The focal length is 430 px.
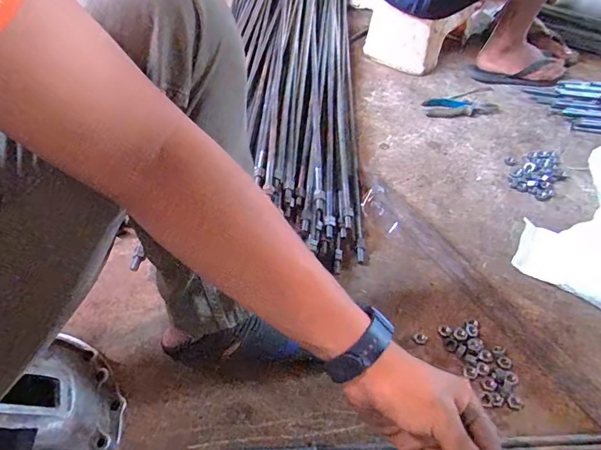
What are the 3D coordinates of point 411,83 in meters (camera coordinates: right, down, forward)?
(0.288, -0.369, 1.112)

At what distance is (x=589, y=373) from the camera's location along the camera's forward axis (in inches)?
24.07

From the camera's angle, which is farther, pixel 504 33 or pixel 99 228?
pixel 504 33

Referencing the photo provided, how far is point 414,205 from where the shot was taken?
32.41 inches

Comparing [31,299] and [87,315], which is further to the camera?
[87,315]

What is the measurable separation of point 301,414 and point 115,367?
271 mm

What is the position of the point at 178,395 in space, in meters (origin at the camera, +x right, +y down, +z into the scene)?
(-0.167, 0.234, 0.587)

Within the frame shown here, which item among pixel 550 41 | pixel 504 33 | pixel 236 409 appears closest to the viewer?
pixel 236 409

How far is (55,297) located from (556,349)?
659mm

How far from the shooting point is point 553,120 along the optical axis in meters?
1.015

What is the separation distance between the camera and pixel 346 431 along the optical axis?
55.8 centimetres

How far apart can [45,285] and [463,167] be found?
2.662 ft

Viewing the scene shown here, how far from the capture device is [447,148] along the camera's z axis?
94.4 centimetres

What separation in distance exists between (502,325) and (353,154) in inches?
17.42

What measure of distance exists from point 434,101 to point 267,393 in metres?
0.797

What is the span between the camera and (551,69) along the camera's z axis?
113.9 cm

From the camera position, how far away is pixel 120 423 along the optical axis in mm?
550

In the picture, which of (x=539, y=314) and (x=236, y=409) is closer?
(x=236, y=409)

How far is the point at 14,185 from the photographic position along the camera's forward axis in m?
0.296

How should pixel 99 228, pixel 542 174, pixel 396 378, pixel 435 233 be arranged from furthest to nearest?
pixel 542 174, pixel 435 233, pixel 99 228, pixel 396 378

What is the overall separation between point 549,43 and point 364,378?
1.281 metres

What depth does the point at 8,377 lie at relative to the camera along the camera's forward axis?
12.89 inches

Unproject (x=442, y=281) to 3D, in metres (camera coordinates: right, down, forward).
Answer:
(0.238, 0.095, 0.716)
